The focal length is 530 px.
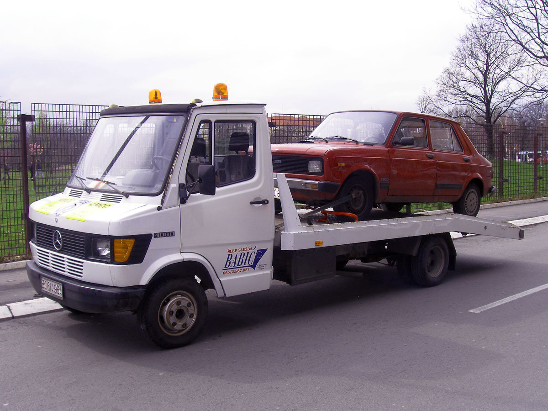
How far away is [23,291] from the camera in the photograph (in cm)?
711

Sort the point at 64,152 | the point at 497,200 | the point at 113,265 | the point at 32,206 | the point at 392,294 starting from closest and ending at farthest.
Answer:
the point at 113,265, the point at 32,206, the point at 392,294, the point at 64,152, the point at 497,200

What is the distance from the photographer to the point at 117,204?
4.97 metres

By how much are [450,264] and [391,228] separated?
5.92 feet

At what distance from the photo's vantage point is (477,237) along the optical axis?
1227 centimetres

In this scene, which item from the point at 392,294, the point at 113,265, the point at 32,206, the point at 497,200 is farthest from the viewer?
the point at 497,200

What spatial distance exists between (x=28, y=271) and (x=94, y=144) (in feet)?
4.87

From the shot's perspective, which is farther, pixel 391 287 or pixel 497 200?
pixel 497 200

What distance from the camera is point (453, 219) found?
7.65 meters

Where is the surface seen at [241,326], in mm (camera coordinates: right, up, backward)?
(-356, -1334, -5895)

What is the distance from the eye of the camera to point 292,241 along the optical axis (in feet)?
18.8

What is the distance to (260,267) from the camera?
5.72m

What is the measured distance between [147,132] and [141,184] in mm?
582

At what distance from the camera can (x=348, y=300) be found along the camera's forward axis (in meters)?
7.01

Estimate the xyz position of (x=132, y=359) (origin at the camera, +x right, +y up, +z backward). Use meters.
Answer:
(-1.30, -1.41, -4.89)

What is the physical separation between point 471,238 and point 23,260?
9.19m

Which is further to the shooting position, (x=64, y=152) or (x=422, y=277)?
(x=64, y=152)

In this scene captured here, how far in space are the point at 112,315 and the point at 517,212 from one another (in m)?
13.3

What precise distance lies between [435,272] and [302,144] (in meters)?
2.74

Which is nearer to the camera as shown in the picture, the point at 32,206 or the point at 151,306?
the point at 151,306

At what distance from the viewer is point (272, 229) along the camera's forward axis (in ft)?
18.9

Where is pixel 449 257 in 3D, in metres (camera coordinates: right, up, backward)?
(2.63, -0.78, -8.02)

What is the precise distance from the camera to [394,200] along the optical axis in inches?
300
